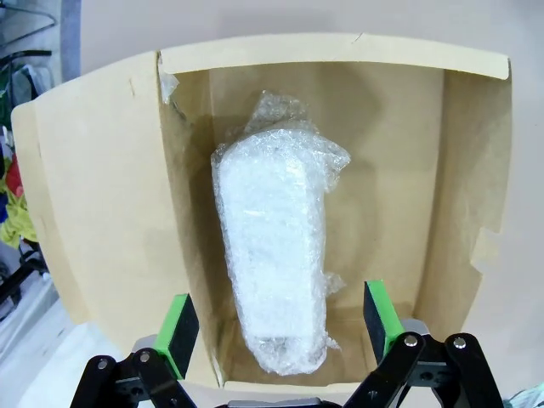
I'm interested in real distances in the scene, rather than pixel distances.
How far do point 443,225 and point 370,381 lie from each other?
0.183 meters

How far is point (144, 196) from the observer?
6.28 inches

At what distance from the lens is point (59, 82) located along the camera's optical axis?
1.038 metres

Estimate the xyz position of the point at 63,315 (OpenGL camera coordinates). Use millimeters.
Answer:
(-1044, -527, -1211)

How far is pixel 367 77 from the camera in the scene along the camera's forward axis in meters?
0.203

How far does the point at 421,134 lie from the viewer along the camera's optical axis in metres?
0.215

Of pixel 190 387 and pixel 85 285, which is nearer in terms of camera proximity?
pixel 85 285

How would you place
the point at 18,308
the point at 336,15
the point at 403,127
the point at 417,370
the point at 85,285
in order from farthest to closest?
the point at 18,308
the point at 85,285
the point at 403,127
the point at 336,15
the point at 417,370

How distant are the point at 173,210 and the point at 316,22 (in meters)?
0.161

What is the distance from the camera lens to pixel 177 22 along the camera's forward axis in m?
0.197

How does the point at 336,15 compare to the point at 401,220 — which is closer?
the point at 336,15

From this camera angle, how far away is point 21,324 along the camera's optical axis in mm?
1068

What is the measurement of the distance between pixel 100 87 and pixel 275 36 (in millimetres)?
102

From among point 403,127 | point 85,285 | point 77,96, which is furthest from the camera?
point 85,285

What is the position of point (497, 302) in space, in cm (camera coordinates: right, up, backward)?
(25.2, -10.5, -27.3)

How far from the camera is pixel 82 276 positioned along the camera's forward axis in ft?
0.767

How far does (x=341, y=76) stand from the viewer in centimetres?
20.4

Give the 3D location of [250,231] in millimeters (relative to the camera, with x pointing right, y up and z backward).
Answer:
(-13, -12, -165)

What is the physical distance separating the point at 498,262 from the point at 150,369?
0.318 m

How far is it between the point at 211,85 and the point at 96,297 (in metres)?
0.200

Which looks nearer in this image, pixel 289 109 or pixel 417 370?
pixel 417 370

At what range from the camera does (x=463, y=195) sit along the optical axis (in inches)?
7.43
